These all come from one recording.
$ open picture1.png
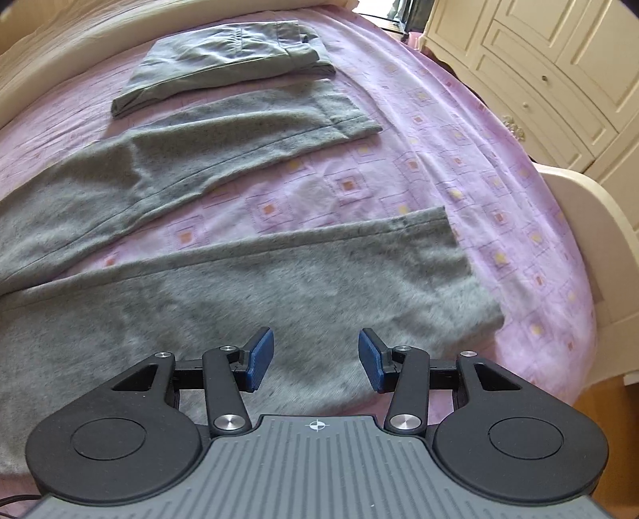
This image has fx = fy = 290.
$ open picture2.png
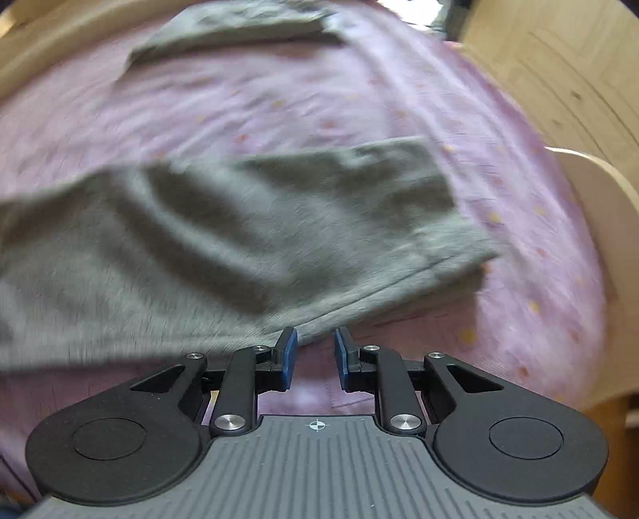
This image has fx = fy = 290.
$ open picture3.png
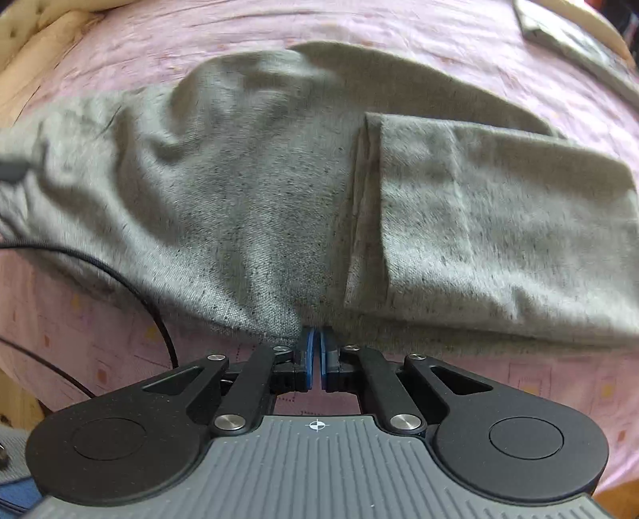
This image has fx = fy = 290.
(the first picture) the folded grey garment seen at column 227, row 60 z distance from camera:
13.1 inches.
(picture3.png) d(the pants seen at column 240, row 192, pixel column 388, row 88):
5.3 inches.
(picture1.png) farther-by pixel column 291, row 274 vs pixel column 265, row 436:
7.2 inches.
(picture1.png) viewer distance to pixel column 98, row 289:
8.4 inches.
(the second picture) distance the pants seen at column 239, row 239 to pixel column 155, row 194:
3.3 inches.
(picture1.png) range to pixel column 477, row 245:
10.5 inches.
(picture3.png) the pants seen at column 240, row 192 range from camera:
6.8 inches.
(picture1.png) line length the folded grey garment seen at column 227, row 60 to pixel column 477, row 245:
15.7 inches.
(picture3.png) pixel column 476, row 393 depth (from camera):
2.5 inches.
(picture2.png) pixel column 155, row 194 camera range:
8.0 inches.
